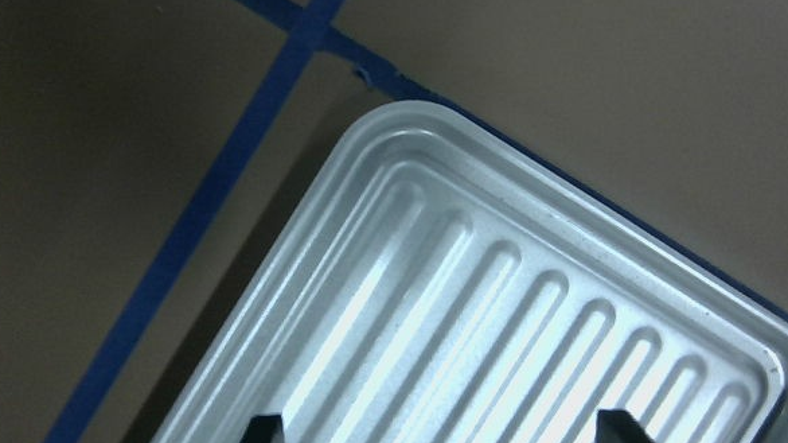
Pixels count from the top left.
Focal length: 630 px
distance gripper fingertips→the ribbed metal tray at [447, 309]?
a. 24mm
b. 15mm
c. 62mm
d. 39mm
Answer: c
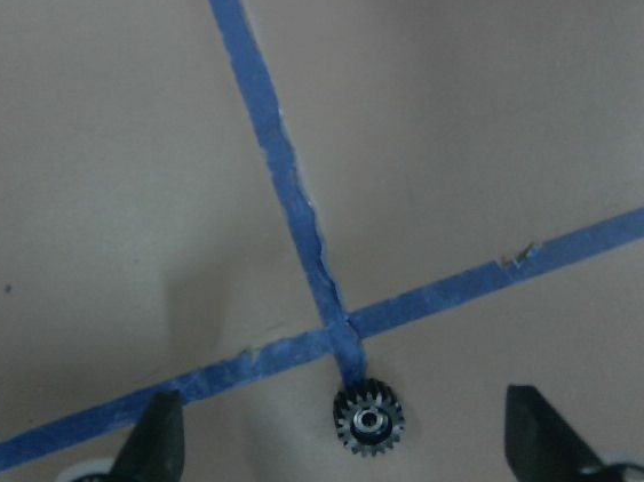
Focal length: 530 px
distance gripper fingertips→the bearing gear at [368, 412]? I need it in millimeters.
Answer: 14mm
